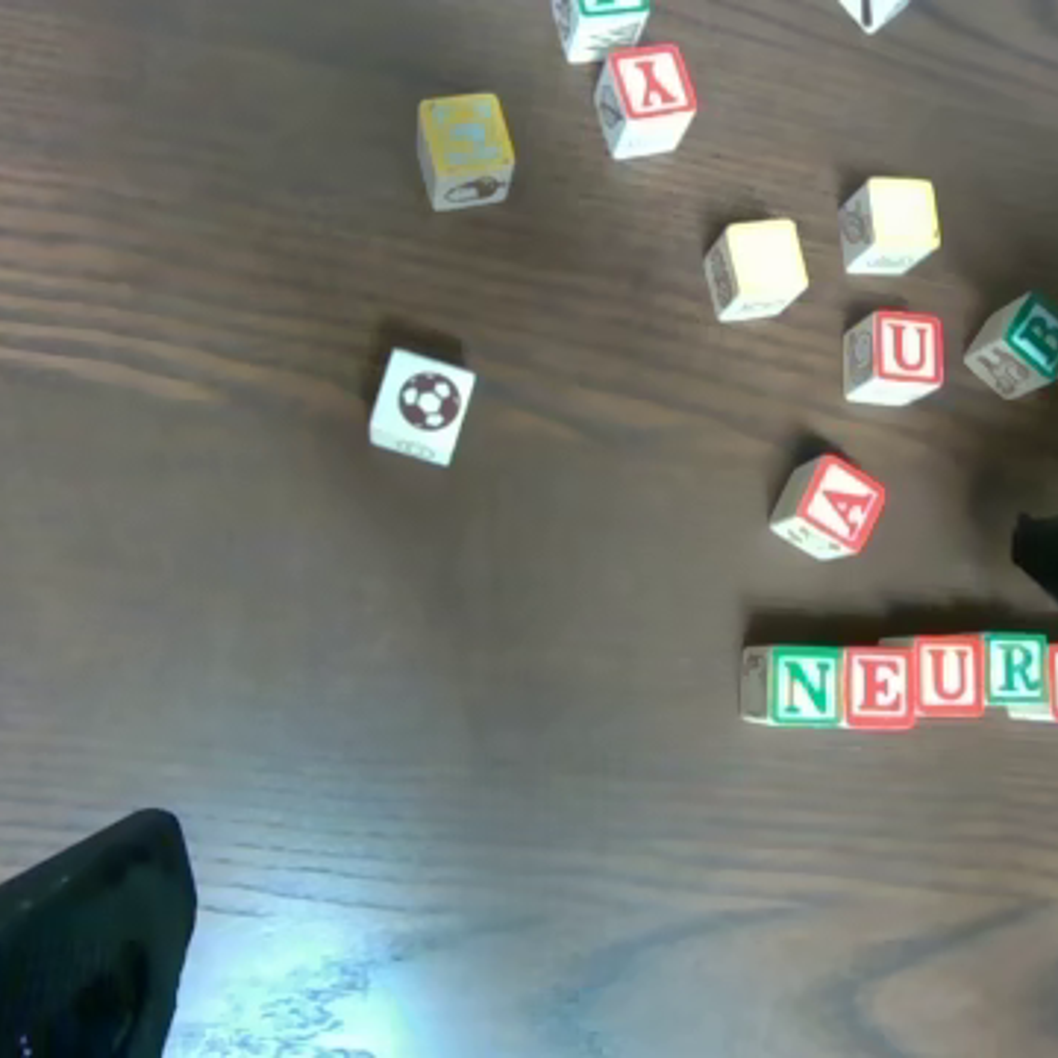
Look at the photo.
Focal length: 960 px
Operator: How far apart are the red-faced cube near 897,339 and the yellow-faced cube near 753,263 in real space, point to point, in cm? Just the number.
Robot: 6.7
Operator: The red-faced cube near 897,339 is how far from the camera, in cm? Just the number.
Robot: 38.9
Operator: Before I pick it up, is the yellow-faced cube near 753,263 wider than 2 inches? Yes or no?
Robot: no
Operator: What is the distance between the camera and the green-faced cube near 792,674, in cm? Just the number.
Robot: 35.7
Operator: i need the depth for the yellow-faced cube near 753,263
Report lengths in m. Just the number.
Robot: 0.378
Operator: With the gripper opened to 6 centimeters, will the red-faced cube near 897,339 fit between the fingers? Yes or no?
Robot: yes
